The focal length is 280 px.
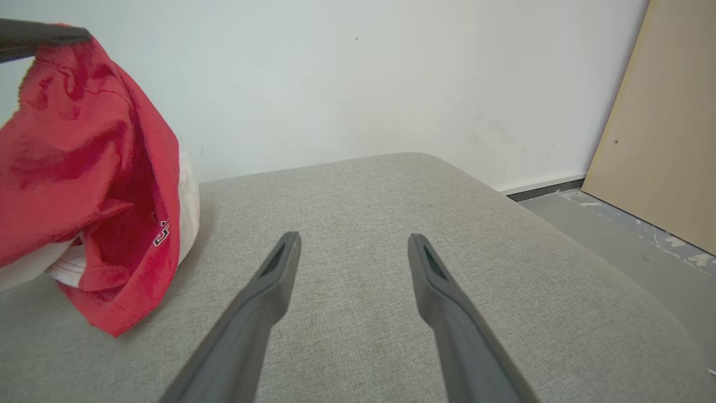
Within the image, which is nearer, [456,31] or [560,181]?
[456,31]

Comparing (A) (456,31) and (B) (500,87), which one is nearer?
(A) (456,31)

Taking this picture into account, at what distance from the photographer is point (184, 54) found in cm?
50.9

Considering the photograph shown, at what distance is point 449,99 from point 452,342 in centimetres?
73.7

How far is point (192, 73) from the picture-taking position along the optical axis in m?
0.526

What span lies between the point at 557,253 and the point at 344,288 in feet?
0.702

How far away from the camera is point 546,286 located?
0.756 ft

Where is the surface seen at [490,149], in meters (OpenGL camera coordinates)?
(0.408, 0.155, -0.827)

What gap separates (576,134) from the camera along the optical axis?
890mm

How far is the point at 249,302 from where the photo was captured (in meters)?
0.072

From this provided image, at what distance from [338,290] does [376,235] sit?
0.075 m

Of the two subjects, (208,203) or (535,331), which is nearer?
(535,331)

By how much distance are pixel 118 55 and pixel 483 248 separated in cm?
66.7

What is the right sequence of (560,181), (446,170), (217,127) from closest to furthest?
(446,170), (217,127), (560,181)

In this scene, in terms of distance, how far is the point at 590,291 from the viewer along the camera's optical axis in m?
0.228

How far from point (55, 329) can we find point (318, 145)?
1.794 ft

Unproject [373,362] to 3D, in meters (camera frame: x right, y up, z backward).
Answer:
(0.012, -0.106, -0.180)

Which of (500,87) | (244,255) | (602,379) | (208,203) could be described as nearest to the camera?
(602,379)

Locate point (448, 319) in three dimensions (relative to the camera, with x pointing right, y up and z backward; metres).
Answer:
(0.025, -0.032, -0.073)

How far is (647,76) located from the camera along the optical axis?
741mm

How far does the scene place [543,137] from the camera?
0.861 metres

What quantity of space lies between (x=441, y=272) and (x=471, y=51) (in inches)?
29.05

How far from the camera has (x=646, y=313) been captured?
0.702 feet
